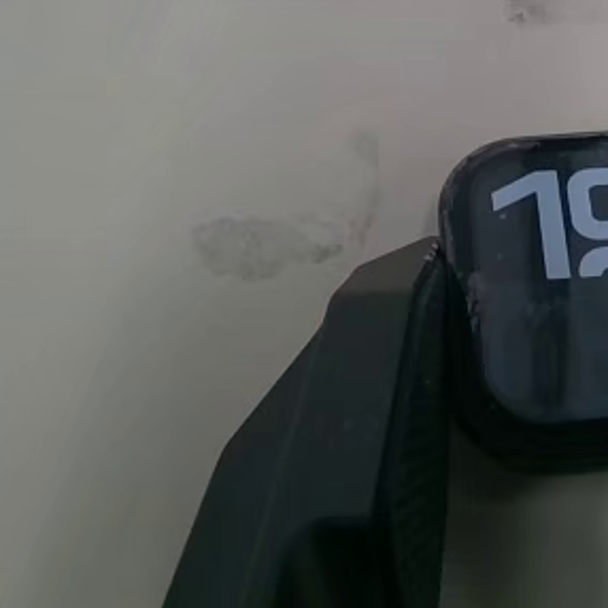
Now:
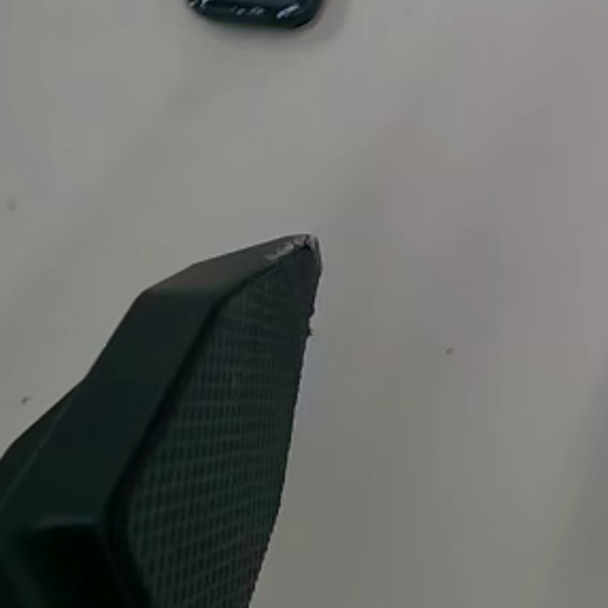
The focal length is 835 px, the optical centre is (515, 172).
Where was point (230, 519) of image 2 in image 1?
on the gripper
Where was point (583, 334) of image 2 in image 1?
out of view
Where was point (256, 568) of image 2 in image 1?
on the gripper
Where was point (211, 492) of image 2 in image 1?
on the gripper
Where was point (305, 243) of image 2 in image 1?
on the gripper
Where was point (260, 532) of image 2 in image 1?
on the gripper
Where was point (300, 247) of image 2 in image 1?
on the gripper
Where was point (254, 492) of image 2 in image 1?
on the gripper
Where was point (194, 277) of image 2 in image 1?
on the gripper
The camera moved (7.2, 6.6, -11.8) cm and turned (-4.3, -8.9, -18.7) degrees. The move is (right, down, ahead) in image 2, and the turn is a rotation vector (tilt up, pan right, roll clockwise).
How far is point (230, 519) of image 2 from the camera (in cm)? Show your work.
Same point in image 1: it moves with the camera, so can't triangulate
Depth ≈ 7.2 cm
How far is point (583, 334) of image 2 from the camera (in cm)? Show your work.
Same point in image 1: out of view, so can't triangulate
Depth ≈ 18.0 cm
